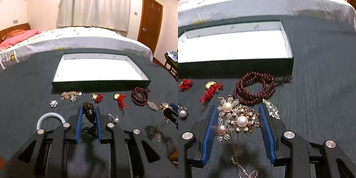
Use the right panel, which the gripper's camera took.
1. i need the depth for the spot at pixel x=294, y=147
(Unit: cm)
7.5 cm
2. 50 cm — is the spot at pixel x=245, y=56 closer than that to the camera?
Yes
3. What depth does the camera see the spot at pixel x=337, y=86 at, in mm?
234 mm
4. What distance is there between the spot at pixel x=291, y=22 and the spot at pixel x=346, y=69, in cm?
31.1 cm
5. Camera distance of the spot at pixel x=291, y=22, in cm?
48.4 cm
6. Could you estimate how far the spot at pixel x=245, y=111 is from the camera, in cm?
13.3 cm
